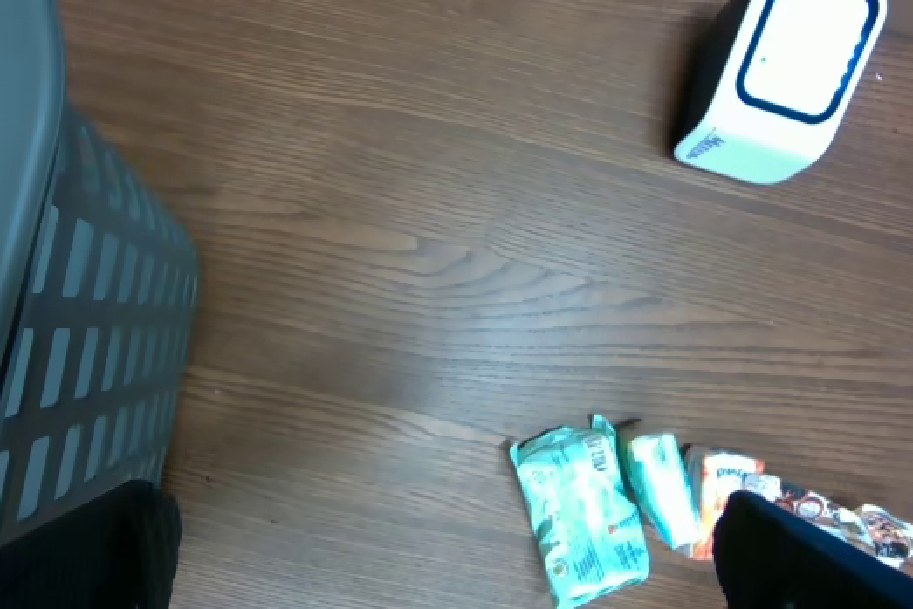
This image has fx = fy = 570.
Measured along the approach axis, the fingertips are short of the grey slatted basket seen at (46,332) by 8 cm.
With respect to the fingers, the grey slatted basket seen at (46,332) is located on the left.
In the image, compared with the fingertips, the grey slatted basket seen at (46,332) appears higher.
